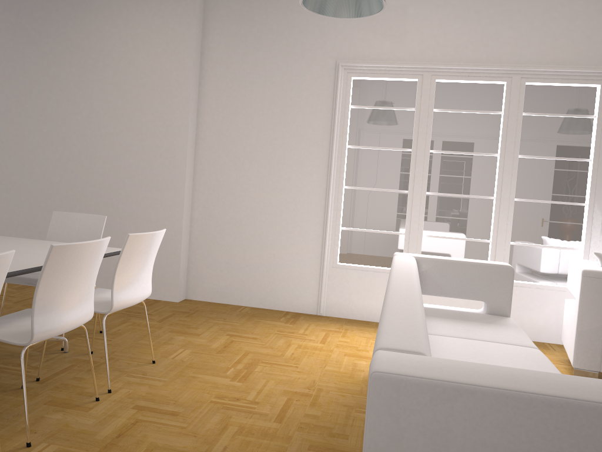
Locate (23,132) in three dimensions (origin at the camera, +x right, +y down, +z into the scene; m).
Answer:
(-3.00, -0.89, 5.62)

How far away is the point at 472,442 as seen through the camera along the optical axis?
118 centimetres

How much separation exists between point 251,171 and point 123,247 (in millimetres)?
2456

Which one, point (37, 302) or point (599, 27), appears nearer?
point (37, 302)

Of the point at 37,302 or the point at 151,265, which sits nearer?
the point at 37,302

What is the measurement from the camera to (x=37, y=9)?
553 cm

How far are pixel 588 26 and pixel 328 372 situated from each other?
3.79m

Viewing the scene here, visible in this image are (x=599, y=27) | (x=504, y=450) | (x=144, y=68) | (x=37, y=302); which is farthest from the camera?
(x=144, y=68)

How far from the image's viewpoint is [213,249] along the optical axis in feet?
17.8

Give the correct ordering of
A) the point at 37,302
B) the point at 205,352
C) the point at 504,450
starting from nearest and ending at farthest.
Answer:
the point at 504,450 < the point at 37,302 < the point at 205,352

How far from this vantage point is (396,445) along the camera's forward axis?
1.21 m

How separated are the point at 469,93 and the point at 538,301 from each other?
2.04m

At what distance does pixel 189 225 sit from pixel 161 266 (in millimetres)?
503

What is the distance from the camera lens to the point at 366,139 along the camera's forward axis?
5.13 metres

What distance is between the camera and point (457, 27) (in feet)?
16.0

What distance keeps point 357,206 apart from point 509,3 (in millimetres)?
2328

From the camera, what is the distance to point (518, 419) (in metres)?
1.16

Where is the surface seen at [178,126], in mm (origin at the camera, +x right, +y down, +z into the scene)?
(-1239, -891, 5267)

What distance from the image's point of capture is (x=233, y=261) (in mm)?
5395

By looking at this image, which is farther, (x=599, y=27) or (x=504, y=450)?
(x=599, y=27)

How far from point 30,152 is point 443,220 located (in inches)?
173

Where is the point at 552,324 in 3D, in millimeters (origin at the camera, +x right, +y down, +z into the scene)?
(2323, 1009, 4807)

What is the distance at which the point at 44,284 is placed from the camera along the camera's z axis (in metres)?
2.40
